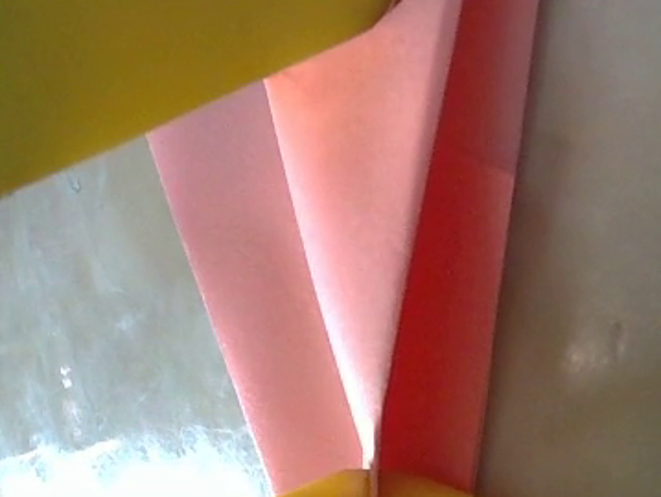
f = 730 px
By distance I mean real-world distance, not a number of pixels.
<question>Pixel (453, 416) is how far from pixel (159, 267)?</question>
<answer>8.3 cm</answer>
<question>Where along the depth axis is pixel (280, 461), counting from the camera?</question>
<answer>11.8 cm</answer>
<question>Let me know the depth of pixel (590, 120).</question>
<answer>7.0 cm</answer>
<question>Is pixel (453, 416) farther from the camera than pixel (159, 267), or is it the other way around?</question>
<answer>pixel (159, 267)</answer>
